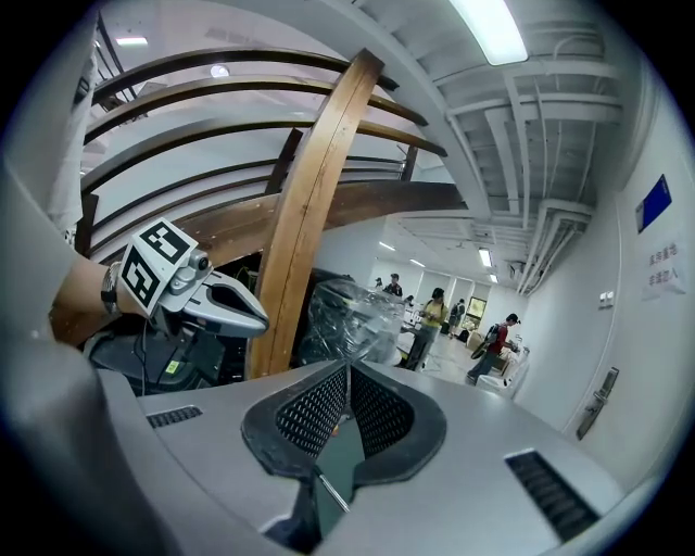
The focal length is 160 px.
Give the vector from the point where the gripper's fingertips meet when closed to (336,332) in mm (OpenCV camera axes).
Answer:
(-75, 284, 897)

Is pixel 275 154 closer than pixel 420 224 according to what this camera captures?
Yes

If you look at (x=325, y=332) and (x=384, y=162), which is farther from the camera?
(x=384, y=162)

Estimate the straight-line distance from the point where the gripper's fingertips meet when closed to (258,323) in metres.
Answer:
0.139

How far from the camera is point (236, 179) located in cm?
134.9

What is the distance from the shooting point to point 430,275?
15.383 feet

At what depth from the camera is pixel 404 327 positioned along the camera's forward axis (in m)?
2.512

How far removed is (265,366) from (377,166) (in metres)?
2.830

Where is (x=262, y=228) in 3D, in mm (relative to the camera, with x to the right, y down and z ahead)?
(-323, -189, 556)

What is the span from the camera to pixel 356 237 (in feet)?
7.789

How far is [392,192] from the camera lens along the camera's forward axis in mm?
890

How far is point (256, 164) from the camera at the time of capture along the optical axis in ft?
4.624

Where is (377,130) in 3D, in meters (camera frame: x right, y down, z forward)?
(0.135, -0.716, 0.626)

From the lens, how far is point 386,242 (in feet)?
13.122

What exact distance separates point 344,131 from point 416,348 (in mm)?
2777

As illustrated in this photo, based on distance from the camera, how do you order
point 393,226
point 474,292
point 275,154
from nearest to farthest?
1. point 275,154
2. point 393,226
3. point 474,292

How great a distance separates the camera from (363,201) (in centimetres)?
79.0

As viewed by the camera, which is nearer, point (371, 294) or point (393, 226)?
point (371, 294)

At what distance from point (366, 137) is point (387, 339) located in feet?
8.846

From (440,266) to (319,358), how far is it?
4352 mm

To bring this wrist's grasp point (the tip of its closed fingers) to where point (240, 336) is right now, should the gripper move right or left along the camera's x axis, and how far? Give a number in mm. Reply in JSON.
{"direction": "left", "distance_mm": 130}

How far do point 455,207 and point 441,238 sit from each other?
4.800ft

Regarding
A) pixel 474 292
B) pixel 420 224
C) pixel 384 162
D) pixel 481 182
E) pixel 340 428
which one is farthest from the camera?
pixel 474 292

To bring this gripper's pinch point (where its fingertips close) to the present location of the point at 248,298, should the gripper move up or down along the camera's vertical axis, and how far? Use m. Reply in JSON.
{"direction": "up", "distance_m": 0.027}

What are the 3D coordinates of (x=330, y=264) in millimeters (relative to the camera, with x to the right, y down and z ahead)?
(-249, -202, 2196)

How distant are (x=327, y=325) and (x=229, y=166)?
1809mm

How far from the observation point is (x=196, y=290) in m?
0.158
